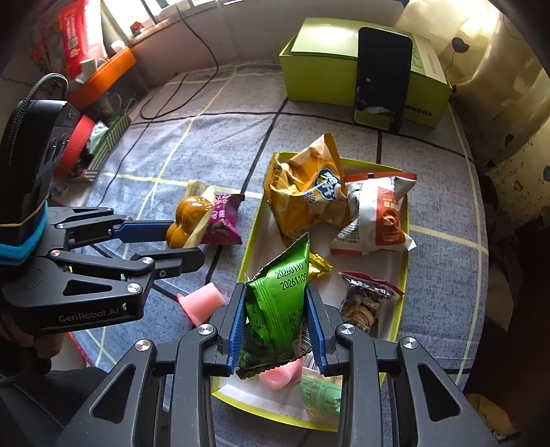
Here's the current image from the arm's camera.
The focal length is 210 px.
Which has the lower depth value, the yellow tray seen at (402,271) or the spot at pixel (213,64)?
the yellow tray seen at (402,271)
Which has the lower depth value, the spot at pixel (124,136) or the green bag seen at (278,302)?
the green bag seen at (278,302)
Which has the lower depth value, the spot at pixel (279,282) or the spot at pixel (267,63)?
the spot at pixel (279,282)
Which has the lower depth value, the spot at pixel (215,290) or the spot at pixel (279,358)?
the spot at pixel (279,358)
I want to know how far the spot at pixel (184,180) is from the camera. [mm] No need to be exact.
approximately 300 mm
How much distance lies between the spot at pixel (213,64) and the yellow tray seen at (402,271), point to point in mm? No need to be exact.
approximately 631 mm
I want to know how far the green bag seen at (278,302) is from the spot at pixel (267,63). [mm] No need to be exact.
approximately 502 mm
Quick check: how far is the spot at pixel (279,358) from the spot at pixel (184,180) in mm? No need to be exact.
approximately 287 mm
